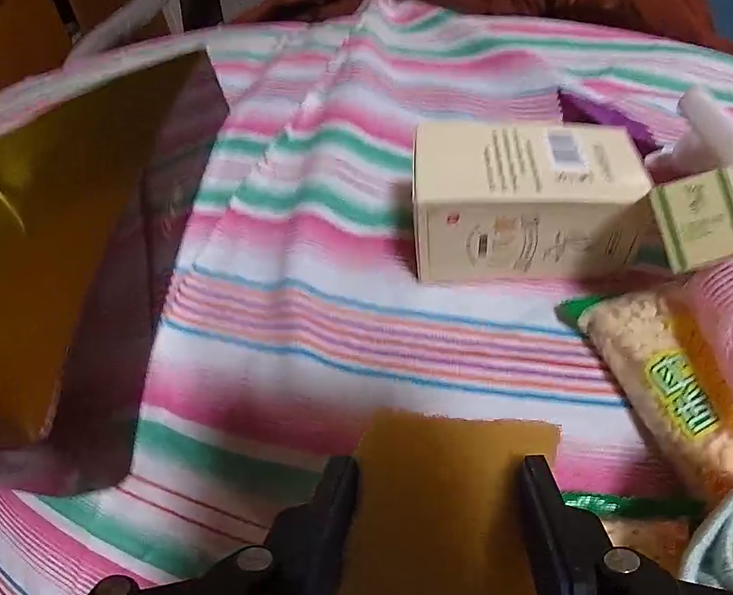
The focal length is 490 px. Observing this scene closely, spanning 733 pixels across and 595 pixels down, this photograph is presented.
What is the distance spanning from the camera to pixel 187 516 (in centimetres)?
16.4

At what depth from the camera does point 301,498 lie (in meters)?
0.163

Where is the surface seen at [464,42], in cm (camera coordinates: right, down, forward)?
(6.8, -19.7, 32.8)

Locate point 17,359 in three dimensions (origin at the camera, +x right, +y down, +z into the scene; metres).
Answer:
(-0.145, 0.021, 0.160)

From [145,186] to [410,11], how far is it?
0.959 ft

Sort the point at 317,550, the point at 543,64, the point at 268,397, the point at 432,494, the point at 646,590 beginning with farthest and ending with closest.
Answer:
1. the point at 543,64
2. the point at 268,397
3. the point at 432,494
4. the point at 317,550
5. the point at 646,590

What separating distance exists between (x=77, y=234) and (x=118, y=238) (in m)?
0.033

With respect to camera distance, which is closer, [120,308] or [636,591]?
[636,591]

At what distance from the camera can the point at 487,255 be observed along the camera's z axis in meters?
0.195

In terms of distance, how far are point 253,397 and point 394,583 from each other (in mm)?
108

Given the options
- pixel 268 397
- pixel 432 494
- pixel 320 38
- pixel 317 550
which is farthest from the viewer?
pixel 320 38

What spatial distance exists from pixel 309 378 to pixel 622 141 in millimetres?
168

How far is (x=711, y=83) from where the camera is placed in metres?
0.275

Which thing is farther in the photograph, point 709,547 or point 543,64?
point 543,64

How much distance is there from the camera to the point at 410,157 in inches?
10.57

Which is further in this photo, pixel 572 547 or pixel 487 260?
pixel 487 260

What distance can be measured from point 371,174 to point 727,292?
0.185 m

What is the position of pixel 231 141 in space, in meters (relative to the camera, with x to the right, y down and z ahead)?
(-0.090, -0.103, 0.300)

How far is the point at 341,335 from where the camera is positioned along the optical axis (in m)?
0.202

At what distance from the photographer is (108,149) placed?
242 mm

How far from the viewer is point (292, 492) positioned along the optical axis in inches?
6.49

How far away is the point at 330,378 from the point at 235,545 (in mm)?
75

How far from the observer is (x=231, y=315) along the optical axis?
0.712 feet
